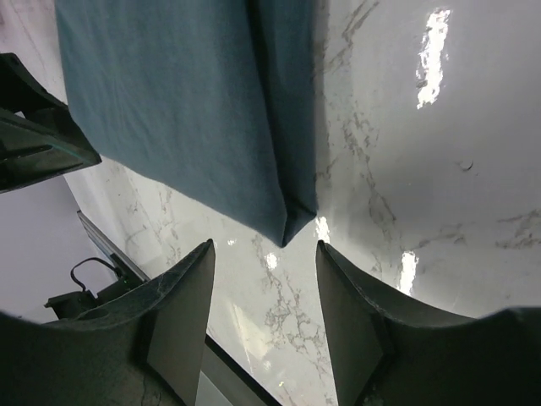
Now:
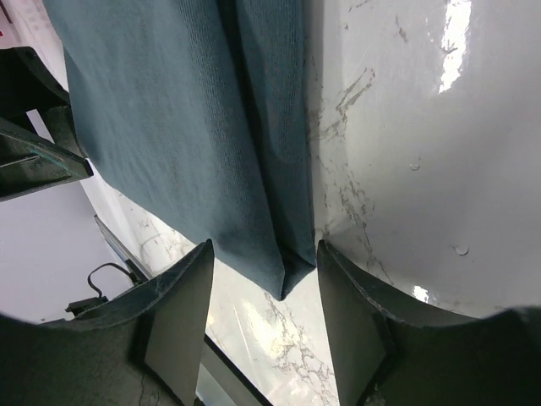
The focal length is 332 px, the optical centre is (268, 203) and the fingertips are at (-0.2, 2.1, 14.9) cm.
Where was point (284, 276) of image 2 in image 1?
[286, 220]
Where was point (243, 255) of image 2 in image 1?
[244, 197]
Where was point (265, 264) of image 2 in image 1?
[267, 204]
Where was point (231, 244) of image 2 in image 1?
[233, 186]
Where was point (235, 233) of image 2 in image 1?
[238, 172]
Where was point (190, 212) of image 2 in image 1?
[191, 159]
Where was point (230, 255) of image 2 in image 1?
[230, 201]
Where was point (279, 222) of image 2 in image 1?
[282, 163]
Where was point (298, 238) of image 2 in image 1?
[301, 182]
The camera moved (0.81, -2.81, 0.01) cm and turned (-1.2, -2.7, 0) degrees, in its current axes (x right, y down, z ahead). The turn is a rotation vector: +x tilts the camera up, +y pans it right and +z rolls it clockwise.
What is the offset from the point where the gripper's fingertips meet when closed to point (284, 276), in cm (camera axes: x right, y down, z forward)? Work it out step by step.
In image 1: (286, 220)
Lens distortion: small
Without the rotation = (286, 220) rotated by (1.2, 2.7, 0) degrees = (302, 213)
Disparity in y = 213 - 276 = -63 px
Pixels from centre = 213 - 203 = 10 px
Depth = (focal length * move down - pixels from centre * move ahead) / disparity = (332 * (-2.81) - 10 * 0.01) / (-63) = (-932.92 - 0.1) / (-63) = -933.02 / (-63) = 14.8 cm
Right of the camera = (x - centre x) * depth / focal length = (284 - 268) * 14.8 / 332 = 0.7 cm
Down from the camera = (y - centre y) * depth / focal length = (276 - 203) * 14.8 / 332 = 3.3 cm
From the fingertips = (right, down, depth) - fingertips = (0.7, 3.3, 14.8) - (-0.2, 2.1, 14.9) = (0.9, 1.2, -0.1) cm
Between the fingers? yes
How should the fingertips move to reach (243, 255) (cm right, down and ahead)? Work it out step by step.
In image 1: (244, 197)
Lens distortion: small
Without the rotation = (244, 197) rotated by (1.2, 2.7, 0) degrees = (260, 190)
Disparity in y = 190 - 255 = -65 px
Pixels from centre = 190 - 203 = -13 px
Depth = (focal length * move down - pixels from centre * move ahead) / disparity = (332 * (-2.81) - (-13) * 0.01) / (-65) = (-932.92 - (-0.13)) / (-65) = -932.79 / (-65) = 14.4 cm
Right of the camera = (x - centre x) * depth / focal length = (243 - 268) * 14.4 / 332 = -1.1 cm
Down from the camera = (y - centre y) * depth / focal length = (255 - 203) * 14.4 / 332 = 2.3 cm
From the fingertips = (right, down, depth) - fingertips = (-1.1, 2.3, 14.4) - (-0.2, 2.1, 14.9) = (-0.9, 0.2, -0.5) cm
Between the fingers? yes
